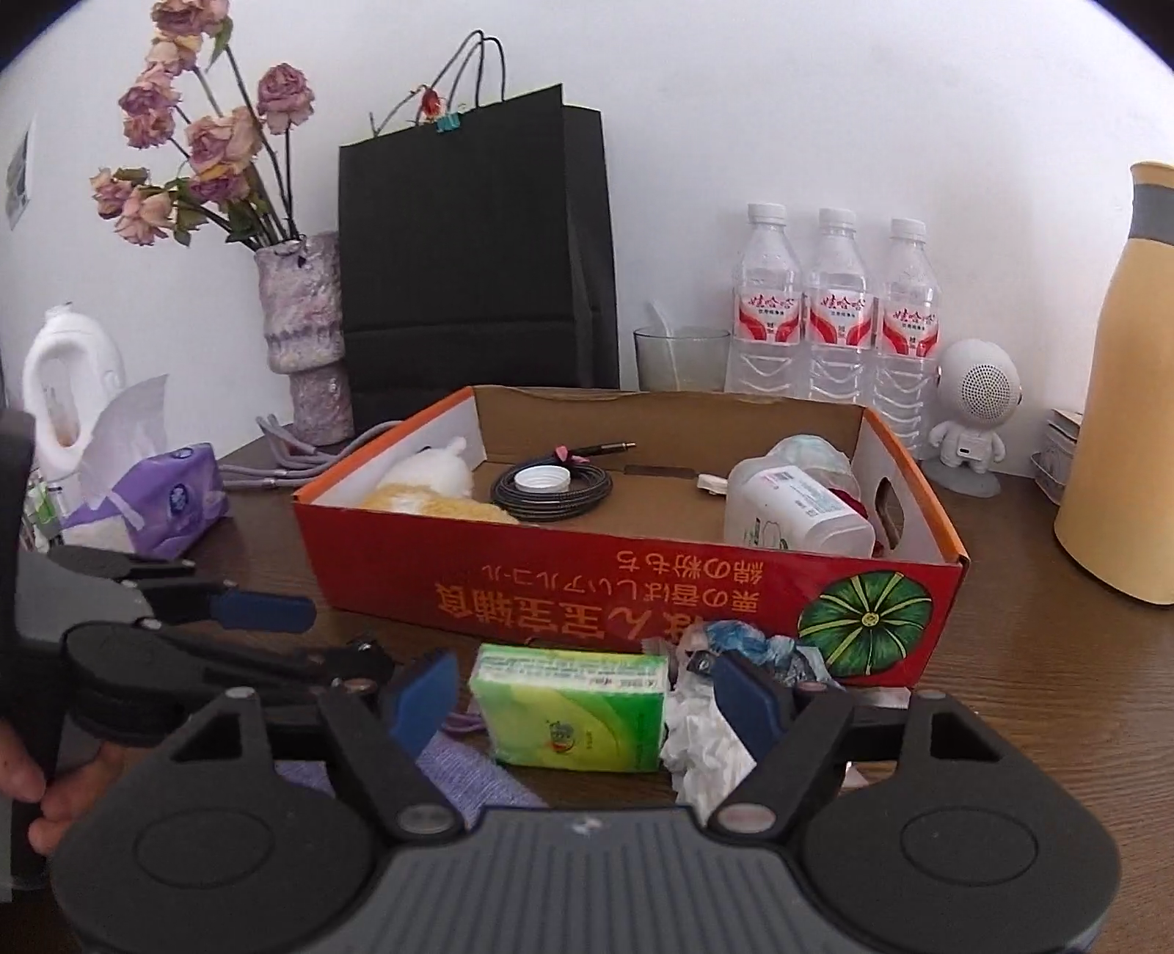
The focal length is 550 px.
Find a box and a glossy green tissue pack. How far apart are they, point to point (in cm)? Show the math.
Box: pixel (637, 568), depth ≈ 22.0 cm
Glossy green tissue pack: pixel (552, 707), depth ≈ 17.6 cm
Offset across the image ≈ 5.4 cm
Depth offset = 22.0 - 17.6 = 4.4 cm
Straight-line distance = √(offset across the image² + depth offset²) = √(5.4² + 4.4²) = 7.0 cm
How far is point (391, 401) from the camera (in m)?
0.50
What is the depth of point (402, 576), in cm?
26.2
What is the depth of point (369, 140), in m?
0.39
